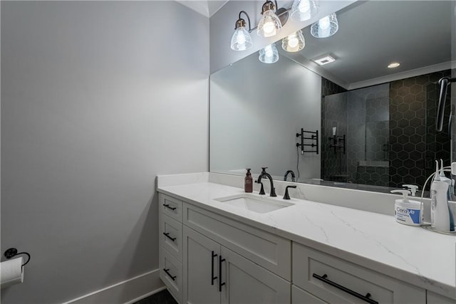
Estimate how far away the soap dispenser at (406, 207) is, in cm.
82.3
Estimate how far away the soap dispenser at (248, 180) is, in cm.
153.7
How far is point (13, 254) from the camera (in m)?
1.182
